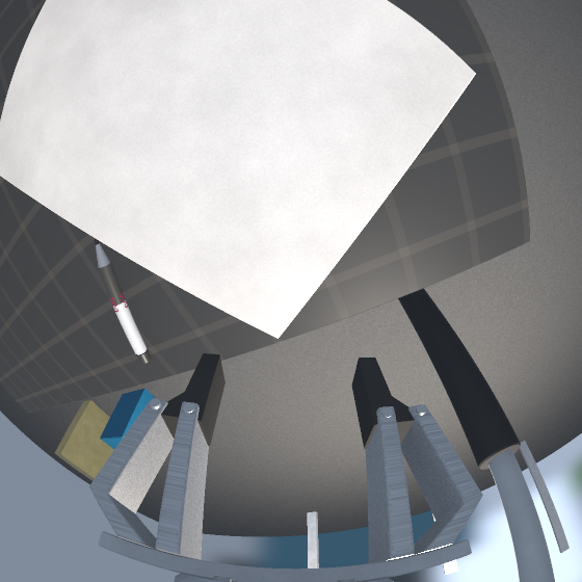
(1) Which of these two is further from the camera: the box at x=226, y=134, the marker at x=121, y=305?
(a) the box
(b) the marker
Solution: b
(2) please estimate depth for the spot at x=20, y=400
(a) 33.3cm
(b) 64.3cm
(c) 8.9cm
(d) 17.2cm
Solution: a
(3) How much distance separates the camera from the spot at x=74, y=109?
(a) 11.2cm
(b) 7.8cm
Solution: b
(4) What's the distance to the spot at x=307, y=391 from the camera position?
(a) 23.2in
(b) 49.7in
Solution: b
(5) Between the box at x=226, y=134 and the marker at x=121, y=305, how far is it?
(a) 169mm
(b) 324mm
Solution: a
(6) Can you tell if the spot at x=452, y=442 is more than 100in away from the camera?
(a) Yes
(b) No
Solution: b
